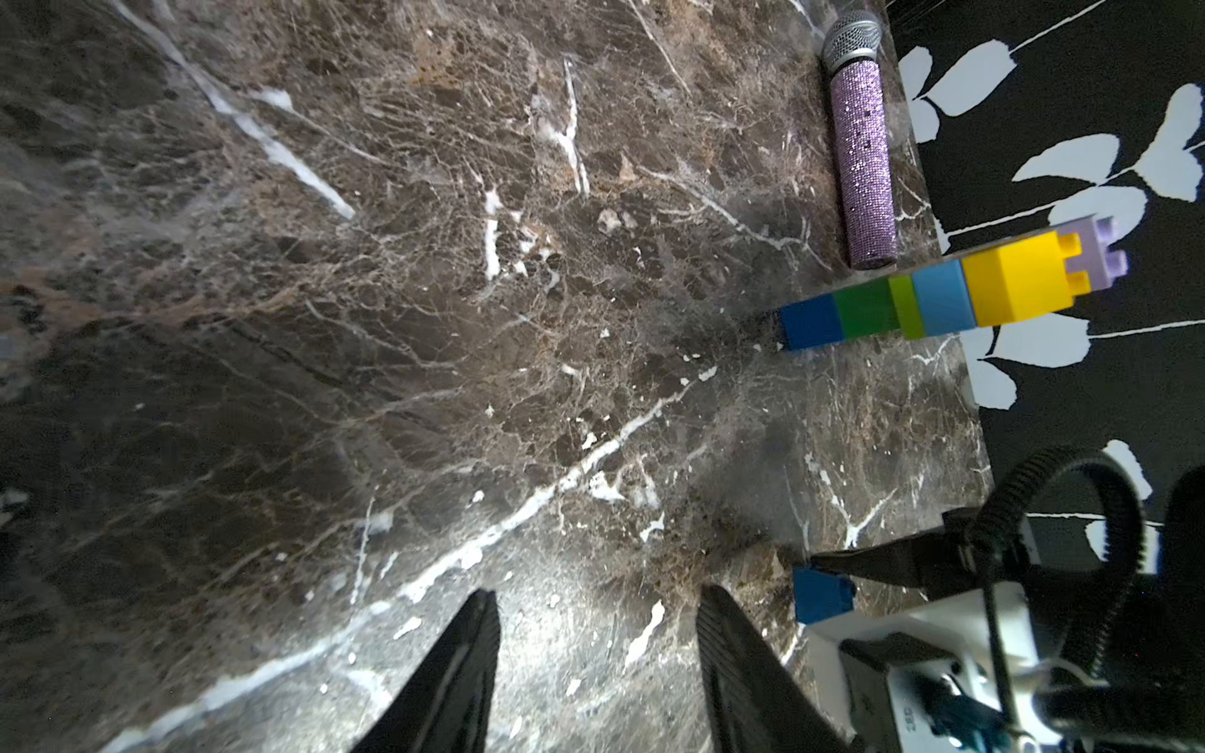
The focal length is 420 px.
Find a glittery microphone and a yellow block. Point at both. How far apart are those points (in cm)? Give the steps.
Glittery microphone: pixel (855, 35), depth ≈ 40.2 cm
Yellow block: pixel (1023, 286), depth ≈ 18.4 cm
Difference in the image plane ≈ 27.0 cm
Depth difference = 40.2 − 18.4 = 21.8 cm
Total distance = √(difference in the image plane² + depth difference²) = √(27.0² + 21.8²) = 34.7 cm
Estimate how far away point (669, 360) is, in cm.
23.9
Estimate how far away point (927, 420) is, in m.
0.464
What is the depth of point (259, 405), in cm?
12.9
